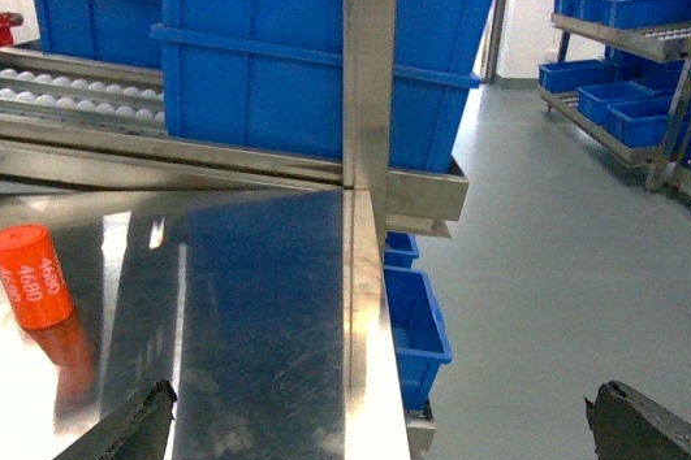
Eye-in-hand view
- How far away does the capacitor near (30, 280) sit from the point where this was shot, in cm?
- About 44.3 cm.
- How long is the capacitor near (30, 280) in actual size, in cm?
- It's about 9.3 cm long.
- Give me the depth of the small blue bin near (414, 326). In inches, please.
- About 51.7 in from the camera.
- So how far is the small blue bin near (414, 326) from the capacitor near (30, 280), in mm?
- I get 993 mm.
